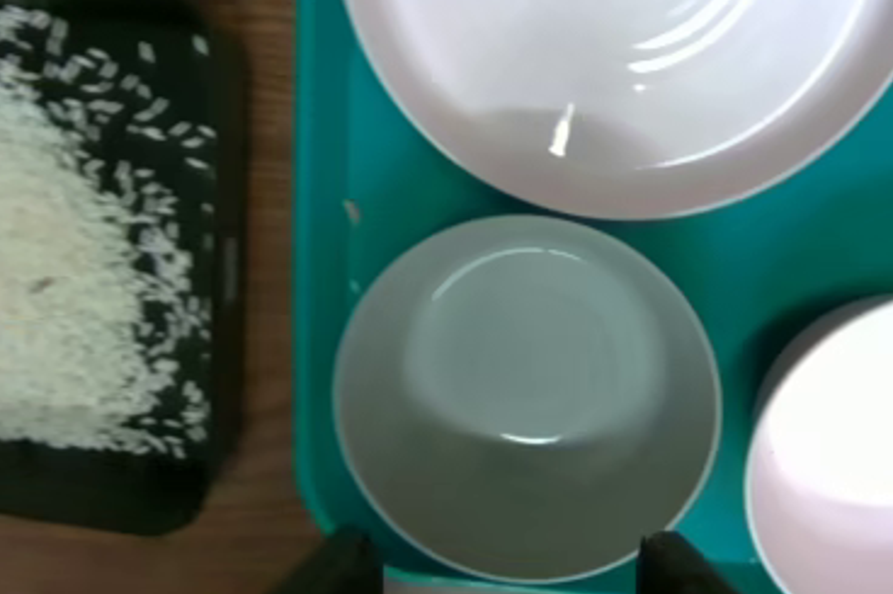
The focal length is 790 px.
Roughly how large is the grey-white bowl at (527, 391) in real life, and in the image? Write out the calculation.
True size ≈ 12.2 cm
Edges: (336, 398), (719, 398)
Size in pixels = 719 − 336 = 383 px
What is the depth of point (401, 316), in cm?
26.6
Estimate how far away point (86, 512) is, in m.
0.284
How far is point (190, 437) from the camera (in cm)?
30.9
